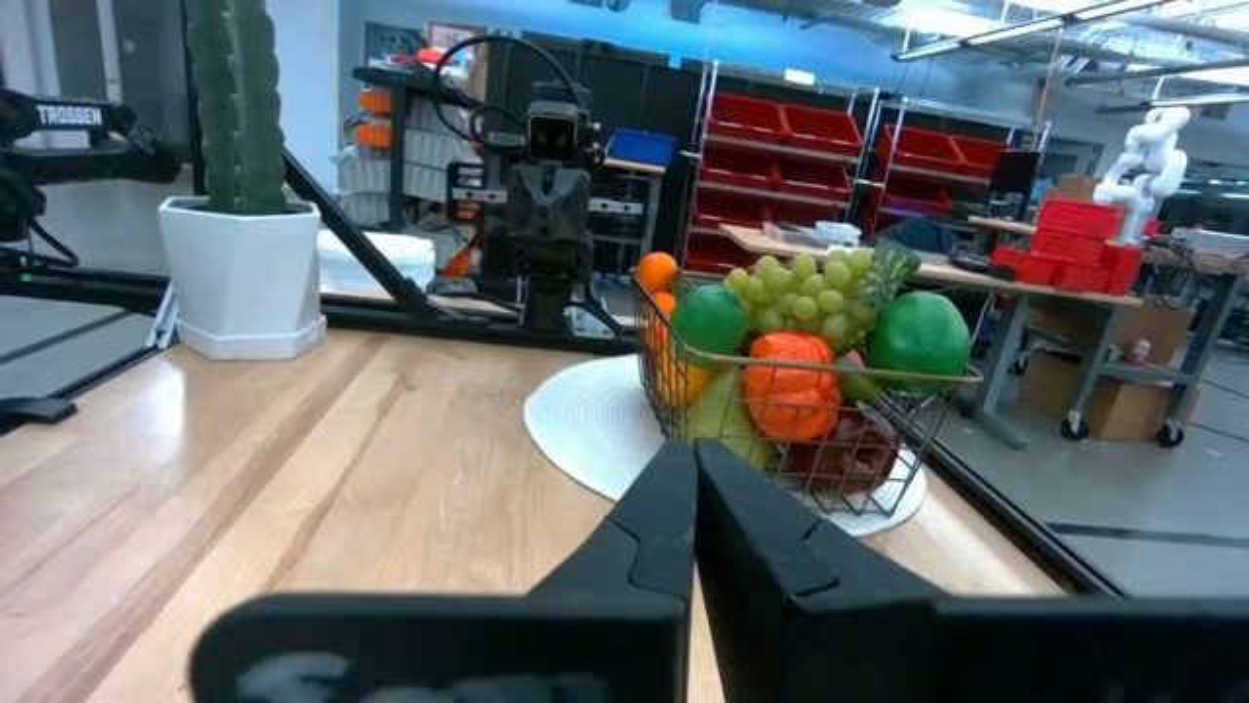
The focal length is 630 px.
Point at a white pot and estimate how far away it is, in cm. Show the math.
Location: (244, 266)
Opposite edges: (241, 217), (241, 358)
Apparent size = 358 - 217 = 141 px
Real size ≈ 13.3 cm
Distance from the camera = focal length * real size / apparent size = 630 * 13.3 / 141 = 59.4 cm
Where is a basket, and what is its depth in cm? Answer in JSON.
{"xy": [847, 469], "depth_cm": 46.1}
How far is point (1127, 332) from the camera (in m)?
3.036
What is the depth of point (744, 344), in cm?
47.3
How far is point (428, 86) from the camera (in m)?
2.462
